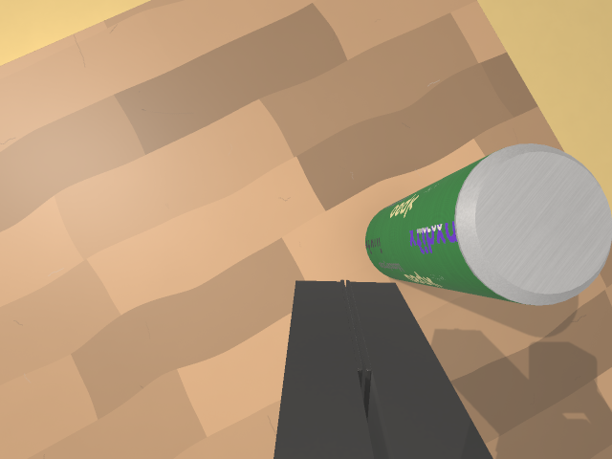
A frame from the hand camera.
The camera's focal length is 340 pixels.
Looking through the camera, the can at x=500, y=229 is about 10.5 cm away.
From pixel x=542, y=194 to the can at x=500, y=229 it is 1.8 cm.
Pixel x=195, y=161 is at a depth of 23.6 cm.
The depth of pixel x=134, y=240 is 22.9 cm.
As far as I can tell, pixel x=293, y=104 is 24.3 cm from the camera.
The depth of pixel x=64, y=355 is 22.1 cm.
distance from pixel x=195, y=161 to pixel x=134, y=240 is roughly 6.8 cm
Of pixel x=444, y=91 and pixel x=542, y=194, the more distant from the viewpoint is pixel x=444, y=91.
